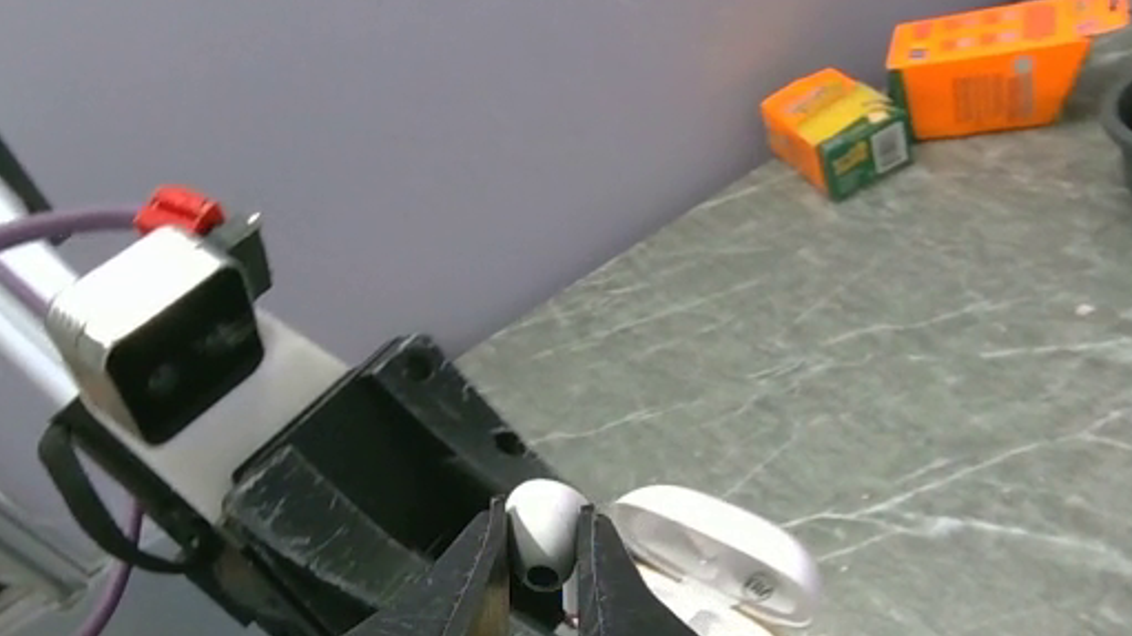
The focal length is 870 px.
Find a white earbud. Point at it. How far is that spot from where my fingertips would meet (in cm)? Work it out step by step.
Where the fingertips would meet: pixel (543, 535), depth ≈ 14.9 cm
White earbud: pixel (541, 508), depth ≈ 14.3 cm
Forward = object depth - fingertip depth = 14.3 - 14.9 = -0.6 cm
Right of the fingertips ≈ 0.0 cm
Down from the fingertips ≈ -0.5 cm
Total distance = √(forward² + right² + down²) = √((-0.6)² + 0.0² + (-0.5)²) = 0.8 cm
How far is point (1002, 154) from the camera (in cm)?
66.7
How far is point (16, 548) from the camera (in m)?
0.695
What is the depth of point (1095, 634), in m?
0.412
